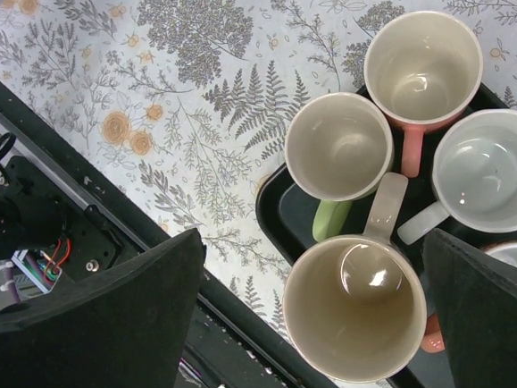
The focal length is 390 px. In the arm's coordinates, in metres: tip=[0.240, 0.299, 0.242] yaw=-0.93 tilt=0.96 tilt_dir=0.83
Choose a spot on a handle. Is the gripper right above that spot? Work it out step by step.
Handle: at (432, 215)
Going straight down, the gripper lands at: (378, 221)
Gap right in the image ≈ 0.049 m
Gap up in the image ≈ 0.006 m
Image right, in the arm's axes = (cos(yaw), sin(yaw)) = (cos(-0.93), sin(-0.93)) = (0.598, -0.802)
Image up, in the arm's axes = (-sin(yaw), cos(yaw)) = (0.802, 0.598)
Move = gap right × image right + gap up × image up = 0.049 × (0.598, -0.802) + 0.006 × (0.802, 0.598) = (0.034, -0.036) m
Target = tip + move = (0.240, 0.299) + (0.034, -0.036) = (0.274, 0.263) m
Length of the move = √(0.034² + (-0.036)²) = 0.050 m
Lined up (within 0.02 m)? 0.050 ≥ 0.02, so no
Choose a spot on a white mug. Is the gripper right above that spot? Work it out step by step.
White mug: at (498, 169)
Going straight down, the gripper lands at: (378, 221)
Gap right in the image ≈ 0.110 m
Gap up in the image ≈ 0.047 m
Image right, in the arm's axes = (cos(yaw), sin(yaw)) = (cos(-0.93), sin(-0.93)) = (0.598, -0.802)
Image up, in the arm's axes = (-sin(yaw), cos(yaw)) = (0.802, 0.598)
Move = gap right × image right + gap up × image up = 0.110 × (0.598, -0.802) + 0.047 × (0.802, 0.598) = (0.103, -0.060) m
Target = tip + move = (0.240, 0.299) + (0.103, -0.060) = (0.343, 0.239) m
Length of the move = √(0.103² + (-0.060)²) = 0.119 m
Lined up (within 0.02 m)? 0.119 ≥ 0.02, so no
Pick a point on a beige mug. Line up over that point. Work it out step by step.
Beige mug: at (354, 306)
Going straight down, the gripper lands at: (378, 221)
Gap right in the image ≈ -0.011 m
Gap up in the image ≈ -0.064 m
Image right, in the arm's axes = (cos(yaw), sin(yaw)) = (cos(-0.93), sin(-0.93)) = (0.598, -0.802)
Image up, in the arm's axes = (-sin(yaw), cos(yaw)) = (0.802, 0.598)
Move = gap right × image right + gap up × image up = -0.011 × (0.598, -0.802) + (-0.064) × (0.802, 0.598) = (-0.058, -0.029) m
Target = tip + move = (0.240, 0.299) + (-0.058, -0.029) = (0.182, 0.270) m
Length of the move = √((-0.058)² + (-0.029)²) = 0.065 m
Lined up already (within 0.02 m)? 0.065 ≥ 0.02, so no
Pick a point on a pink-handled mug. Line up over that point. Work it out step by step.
Pink-handled mug: at (422, 63)
Going straight down, the gripper lands at: (378, 221)
Gap right in the image ≈ 0.046 m
Gap up in the image ≈ 0.142 m
Image right, in the arm's axes = (cos(yaw), sin(yaw)) = (cos(-0.93), sin(-0.93)) = (0.598, -0.802)
Image up, in the arm's axes = (-sin(yaw), cos(yaw)) = (0.802, 0.598)
Move = gap right × image right + gap up × image up = 0.046 × (0.598, -0.802) + 0.142 × (0.802, 0.598) = (0.141, 0.048) m
Target = tip + move = (0.240, 0.299) + (0.141, 0.048) = (0.381, 0.347) m
Length of the move = √(0.141² + 0.048²) = 0.149 m
Lined up already (within 0.02 m)? 0.149 ≥ 0.02, so no
